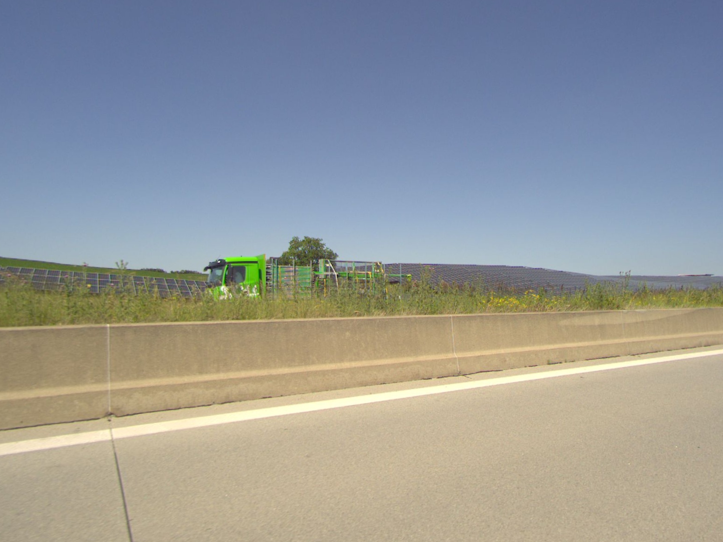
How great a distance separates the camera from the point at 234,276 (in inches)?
302

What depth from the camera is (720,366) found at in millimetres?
8250

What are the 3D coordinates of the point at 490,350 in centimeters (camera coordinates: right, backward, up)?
(220, -787, -130)

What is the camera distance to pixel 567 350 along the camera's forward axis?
29.4 feet

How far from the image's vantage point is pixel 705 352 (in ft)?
32.6

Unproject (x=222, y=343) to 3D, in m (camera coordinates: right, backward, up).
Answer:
(-1.70, -5.53, -0.85)

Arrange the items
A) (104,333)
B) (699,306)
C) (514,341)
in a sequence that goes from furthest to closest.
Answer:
1. (699,306)
2. (514,341)
3. (104,333)

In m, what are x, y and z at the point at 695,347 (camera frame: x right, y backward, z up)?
(7.60, -10.65, -1.68)

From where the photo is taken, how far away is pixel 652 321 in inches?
431

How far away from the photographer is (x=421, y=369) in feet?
23.1

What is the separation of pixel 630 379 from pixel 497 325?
6.89 ft

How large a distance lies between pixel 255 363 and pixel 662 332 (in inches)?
394

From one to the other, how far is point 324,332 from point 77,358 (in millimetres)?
2928

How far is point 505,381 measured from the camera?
677cm

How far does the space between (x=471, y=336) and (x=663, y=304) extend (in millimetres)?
6492

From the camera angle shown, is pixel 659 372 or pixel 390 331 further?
pixel 659 372

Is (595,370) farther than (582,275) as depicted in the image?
No

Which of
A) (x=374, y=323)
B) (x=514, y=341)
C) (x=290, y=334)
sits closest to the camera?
(x=290, y=334)

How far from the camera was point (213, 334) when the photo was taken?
547 cm

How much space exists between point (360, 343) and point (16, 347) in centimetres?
403

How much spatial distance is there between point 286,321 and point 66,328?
2465mm

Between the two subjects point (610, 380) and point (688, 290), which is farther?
point (688, 290)

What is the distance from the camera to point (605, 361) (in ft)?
27.9
